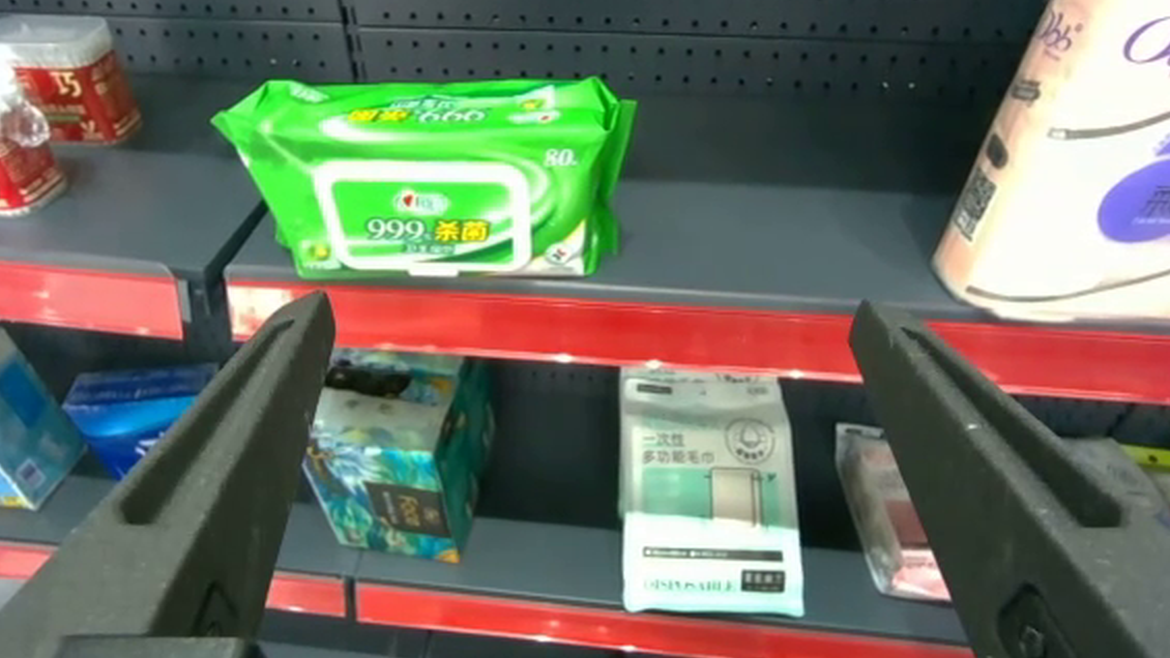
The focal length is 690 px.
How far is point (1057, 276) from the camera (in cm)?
36.5
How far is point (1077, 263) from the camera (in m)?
0.358
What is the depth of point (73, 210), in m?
0.459
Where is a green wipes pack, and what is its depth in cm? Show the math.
Location: (429, 181)
Opposite edges: (256, 180), (618, 177)
Apparent size = sqrt((618 - 256)^2 + (180 - 177)^2) = 362 px
Actual size: about 19.5 cm
Distance = focal length * actual size / apparent size = 690 * 19.5 / 362 = 37.2 cm
